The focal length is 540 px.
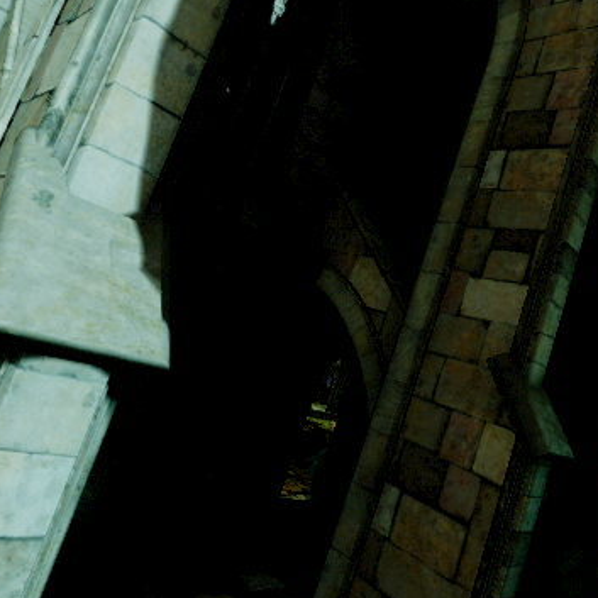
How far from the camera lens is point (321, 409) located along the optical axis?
39.2 metres

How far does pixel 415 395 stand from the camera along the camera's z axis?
26.1 feet

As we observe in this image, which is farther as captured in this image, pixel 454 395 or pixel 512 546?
pixel 454 395

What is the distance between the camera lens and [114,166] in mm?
3426

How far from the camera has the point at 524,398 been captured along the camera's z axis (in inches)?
257

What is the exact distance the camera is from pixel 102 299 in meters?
3.08

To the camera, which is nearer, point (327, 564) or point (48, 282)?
point (48, 282)

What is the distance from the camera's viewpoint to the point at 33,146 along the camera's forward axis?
3.32 meters

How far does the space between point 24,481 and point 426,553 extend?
18.5ft

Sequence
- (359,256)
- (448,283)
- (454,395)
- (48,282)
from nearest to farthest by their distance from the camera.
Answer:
(48,282) < (454,395) < (448,283) < (359,256)

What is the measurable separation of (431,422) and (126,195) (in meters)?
5.62

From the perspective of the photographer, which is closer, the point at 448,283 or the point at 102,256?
the point at 102,256

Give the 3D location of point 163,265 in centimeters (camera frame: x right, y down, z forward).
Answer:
(-80, -22, 352)

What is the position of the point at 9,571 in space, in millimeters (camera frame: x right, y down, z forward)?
(-1424, 1375, 3064)

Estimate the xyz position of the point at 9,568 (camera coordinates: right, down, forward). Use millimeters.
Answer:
(-1423, 1357, 3061)

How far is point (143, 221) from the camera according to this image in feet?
11.8

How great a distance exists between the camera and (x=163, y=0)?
3418mm

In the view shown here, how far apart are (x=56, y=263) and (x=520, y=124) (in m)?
7.25

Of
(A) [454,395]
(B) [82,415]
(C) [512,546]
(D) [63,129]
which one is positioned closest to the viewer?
(B) [82,415]

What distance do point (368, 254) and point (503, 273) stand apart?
286cm

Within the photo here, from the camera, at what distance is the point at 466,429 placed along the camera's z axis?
7156mm

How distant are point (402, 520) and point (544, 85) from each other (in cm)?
681

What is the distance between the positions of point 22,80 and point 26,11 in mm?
3192
